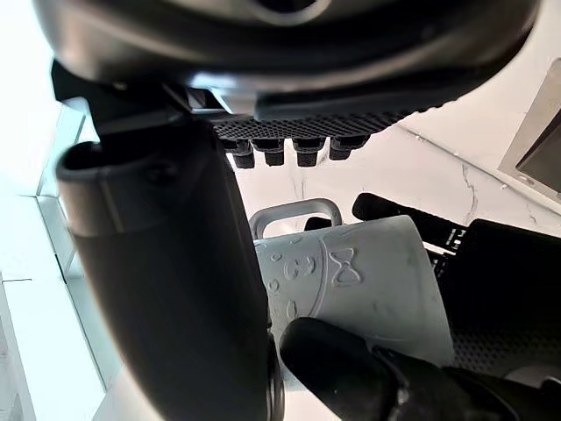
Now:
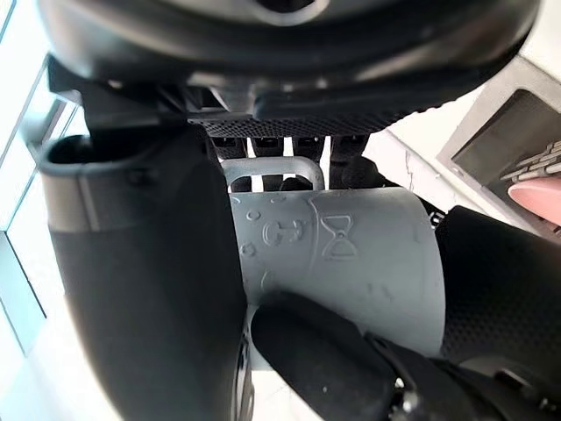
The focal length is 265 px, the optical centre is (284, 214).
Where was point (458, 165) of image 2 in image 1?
[524, 173]
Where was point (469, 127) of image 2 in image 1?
[529, 133]
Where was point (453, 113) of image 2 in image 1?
[509, 121]
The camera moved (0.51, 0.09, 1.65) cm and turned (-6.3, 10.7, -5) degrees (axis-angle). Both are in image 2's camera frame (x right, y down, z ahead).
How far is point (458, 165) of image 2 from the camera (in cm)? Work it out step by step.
In image 1: (524, 173)
Lens distortion: small
Without the rotation = (524, 173) rotated by (6.3, -10.7, 5) degrees = (453, 167)
Disparity in x = 453 - 458 = -5 px, too small to triangulate
Estimated depth ≈ 48.8 cm
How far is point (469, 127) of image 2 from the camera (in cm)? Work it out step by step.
In image 1: (529, 133)
Lens distortion: small
Without the rotation = (529, 133) rotated by (6.3, -10.7, 5) degrees = (462, 131)
Disparity in x = 462 - 469 = -7 px, too small to triangulate
Estimated depth ≈ 38.9 cm
